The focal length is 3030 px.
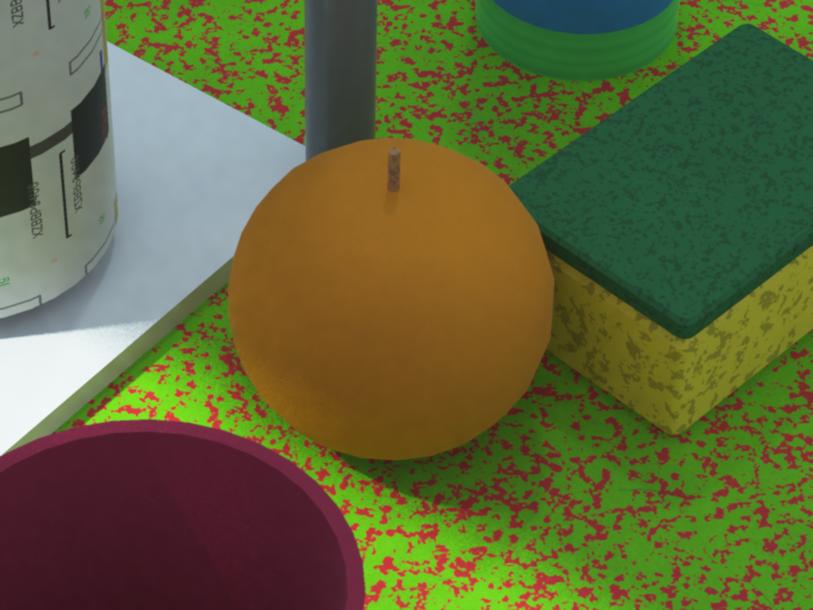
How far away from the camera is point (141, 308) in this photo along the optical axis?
26.61 inches

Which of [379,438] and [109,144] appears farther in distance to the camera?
[109,144]

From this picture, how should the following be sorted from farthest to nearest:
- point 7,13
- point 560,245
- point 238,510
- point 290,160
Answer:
point 290,160 → point 560,245 → point 7,13 → point 238,510

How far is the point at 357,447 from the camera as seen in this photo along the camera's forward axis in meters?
0.629

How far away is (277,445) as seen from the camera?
65.6 cm

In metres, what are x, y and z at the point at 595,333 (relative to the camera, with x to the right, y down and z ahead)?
(0.041, 0.006, 0.658)

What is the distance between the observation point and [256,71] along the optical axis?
0.744m

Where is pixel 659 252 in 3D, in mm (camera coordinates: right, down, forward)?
(54, -11, 648)

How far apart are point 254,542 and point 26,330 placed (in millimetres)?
144

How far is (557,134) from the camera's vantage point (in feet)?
2.393

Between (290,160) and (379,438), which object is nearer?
(379,438)

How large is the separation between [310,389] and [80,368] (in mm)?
68

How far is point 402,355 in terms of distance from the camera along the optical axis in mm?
611

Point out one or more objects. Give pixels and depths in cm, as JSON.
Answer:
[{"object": "sponge", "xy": [685, 230], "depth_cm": 65.3}]

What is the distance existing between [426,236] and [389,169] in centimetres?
1.6

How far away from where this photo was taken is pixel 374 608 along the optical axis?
2.049ft

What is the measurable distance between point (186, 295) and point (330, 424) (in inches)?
2.73

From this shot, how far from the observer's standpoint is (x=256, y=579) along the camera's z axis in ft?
1.797
